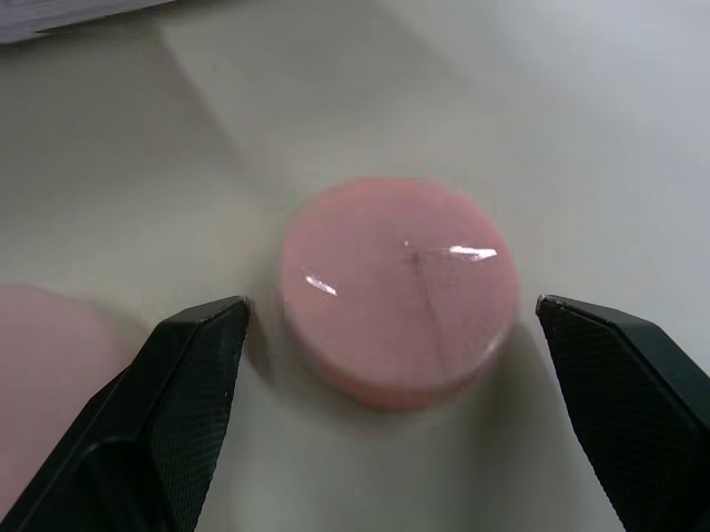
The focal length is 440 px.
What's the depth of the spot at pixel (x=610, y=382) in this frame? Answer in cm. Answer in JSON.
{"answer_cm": 7.3}
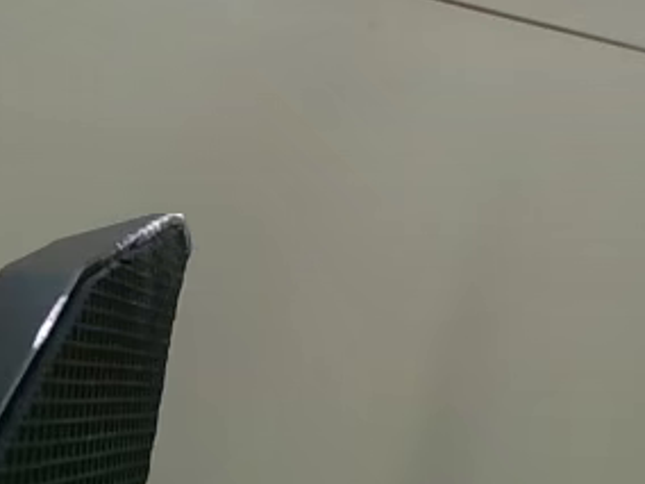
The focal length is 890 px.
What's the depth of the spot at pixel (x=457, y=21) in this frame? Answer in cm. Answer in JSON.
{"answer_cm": 26.7}
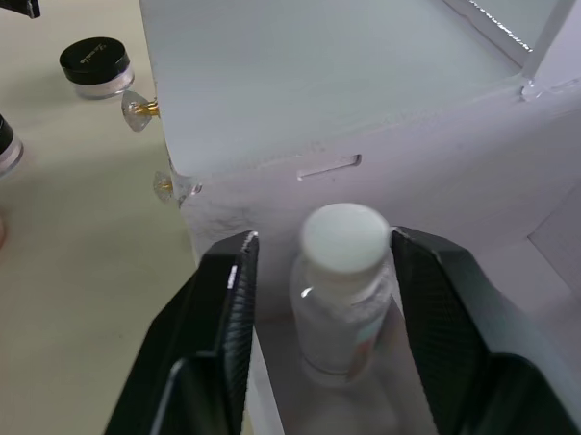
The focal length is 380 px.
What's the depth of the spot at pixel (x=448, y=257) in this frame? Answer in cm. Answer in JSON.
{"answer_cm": 7.3}
